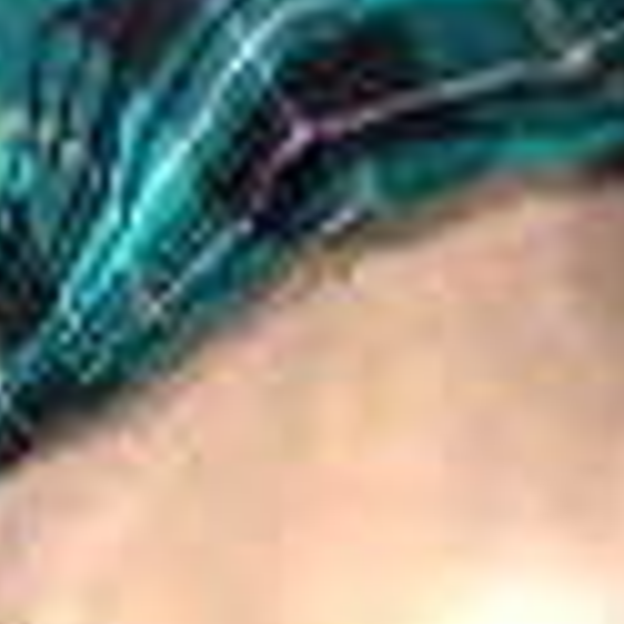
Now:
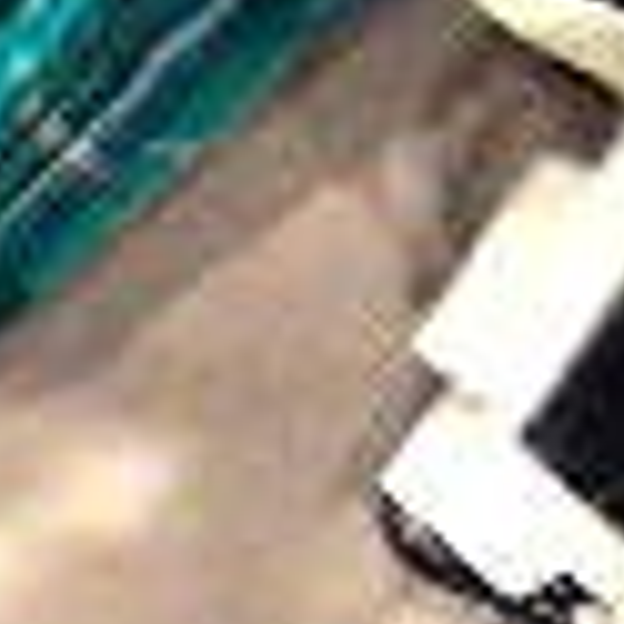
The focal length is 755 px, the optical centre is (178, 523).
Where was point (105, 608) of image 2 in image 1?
[199, 551]
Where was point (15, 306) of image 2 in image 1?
[129, 372]
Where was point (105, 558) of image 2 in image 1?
[196, 517]
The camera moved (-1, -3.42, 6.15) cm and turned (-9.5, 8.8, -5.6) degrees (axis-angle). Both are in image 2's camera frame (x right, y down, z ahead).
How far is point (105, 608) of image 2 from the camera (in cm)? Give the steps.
Same point in image 1: (199, 551)
Lens distortion: small
Corrected for the turn = (199, 551) rotated by (9.5, -8.8, 5.6) degrees = (85, 421)
Shift in y = 421 - 608 = -187 px
Pixels from centre = 421 - 523 = -102 px
Depth = (focal length * move down - pixels from centre * move ahead) / shift = (755 * (-3.42) - (-102) * 6.15) / (-187) = (-2582.1 - (-627.3)) / (-187) = -1954.8 / (-187) = 10.5 cm
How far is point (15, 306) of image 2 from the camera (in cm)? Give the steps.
Same point in image 1: (129, 372)
Lens distortion: too large to triangulate
Depth by eye ~ 9.0 cm
